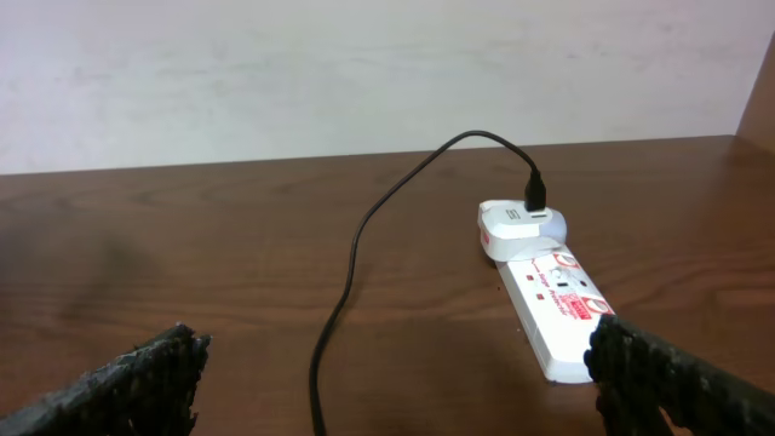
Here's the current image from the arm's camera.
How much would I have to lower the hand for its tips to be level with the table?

Roughly 16.1 centimeters.

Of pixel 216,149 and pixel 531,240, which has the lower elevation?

Pixel 216,149.

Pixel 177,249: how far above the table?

Roughly 0.0 centimeters.

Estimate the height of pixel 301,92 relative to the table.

Roughly 10.1 centimeters.

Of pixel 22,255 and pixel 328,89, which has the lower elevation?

Pixel 22,255.

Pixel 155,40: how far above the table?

Roughly 18.2 centimeters.

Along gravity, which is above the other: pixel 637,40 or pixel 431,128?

Pixel 637,40.

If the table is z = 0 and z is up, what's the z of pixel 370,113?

Roughly 6.3 centimeters.

